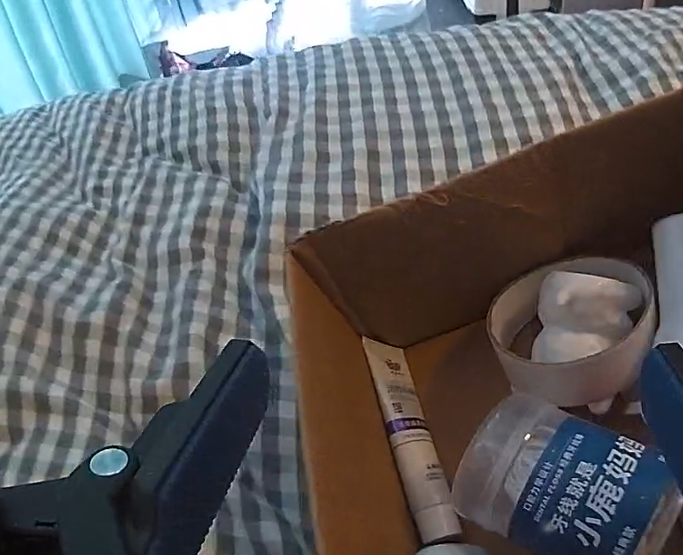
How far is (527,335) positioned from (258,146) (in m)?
0.26

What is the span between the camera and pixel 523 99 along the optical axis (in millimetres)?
396

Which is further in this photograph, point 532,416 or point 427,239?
point 427,239

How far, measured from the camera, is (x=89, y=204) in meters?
0.42

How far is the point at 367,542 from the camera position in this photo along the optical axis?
19.2 cm

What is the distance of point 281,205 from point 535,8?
1.66 m

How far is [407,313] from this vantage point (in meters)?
0.30

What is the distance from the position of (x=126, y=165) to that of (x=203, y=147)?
0.07 metres

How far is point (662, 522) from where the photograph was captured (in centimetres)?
16.2

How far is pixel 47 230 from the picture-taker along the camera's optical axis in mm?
376

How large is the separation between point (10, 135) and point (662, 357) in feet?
2.00

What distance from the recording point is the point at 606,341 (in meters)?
0.23

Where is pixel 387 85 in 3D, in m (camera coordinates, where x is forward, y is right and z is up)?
(0.435, 0.034, 0.156)

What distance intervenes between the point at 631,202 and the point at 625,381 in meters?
0.10

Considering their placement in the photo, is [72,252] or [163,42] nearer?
[72,252]

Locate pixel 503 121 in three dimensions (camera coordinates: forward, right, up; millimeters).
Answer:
(387, 118, 115)

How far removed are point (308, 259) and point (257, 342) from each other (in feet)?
0.31

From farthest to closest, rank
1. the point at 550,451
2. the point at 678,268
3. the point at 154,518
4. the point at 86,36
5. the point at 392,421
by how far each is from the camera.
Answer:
the point at 86,36, the point at 392,421, the point at 678,268, the point at 550,451, the point at 154,518

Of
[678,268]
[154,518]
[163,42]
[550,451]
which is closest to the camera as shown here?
[154,518]

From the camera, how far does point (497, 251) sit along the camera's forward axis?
0.890 ft

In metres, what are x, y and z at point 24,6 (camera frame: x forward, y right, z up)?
(1.046, -0.783, 0.582)

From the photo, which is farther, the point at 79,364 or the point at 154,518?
the point at 79,364

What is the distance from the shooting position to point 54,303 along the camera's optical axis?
32.3 cm
